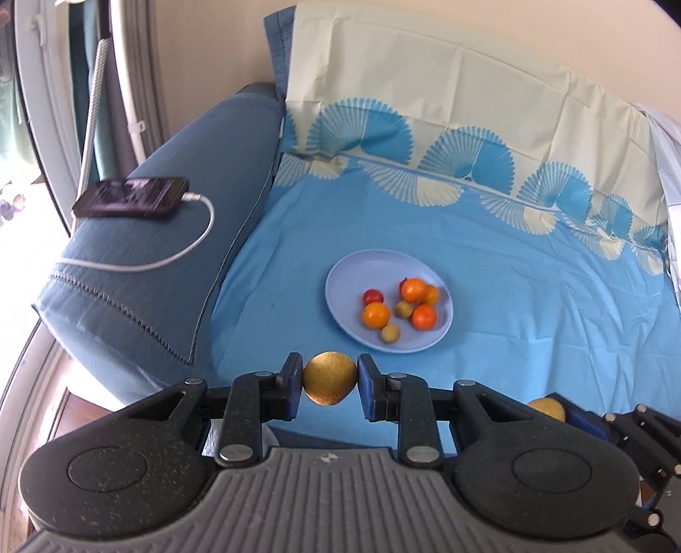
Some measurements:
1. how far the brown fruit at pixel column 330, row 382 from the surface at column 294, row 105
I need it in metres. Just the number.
0.689
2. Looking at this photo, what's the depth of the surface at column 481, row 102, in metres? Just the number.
0.611
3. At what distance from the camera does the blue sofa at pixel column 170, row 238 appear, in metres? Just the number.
0.318
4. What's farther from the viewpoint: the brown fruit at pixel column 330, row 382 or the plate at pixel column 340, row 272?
plate
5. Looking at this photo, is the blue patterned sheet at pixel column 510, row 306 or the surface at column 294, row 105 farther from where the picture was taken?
surface at column 294, row 105
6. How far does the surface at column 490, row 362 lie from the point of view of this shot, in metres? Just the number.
0.419
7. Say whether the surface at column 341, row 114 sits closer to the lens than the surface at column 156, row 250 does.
No
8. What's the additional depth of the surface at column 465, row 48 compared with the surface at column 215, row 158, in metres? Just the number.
0.089
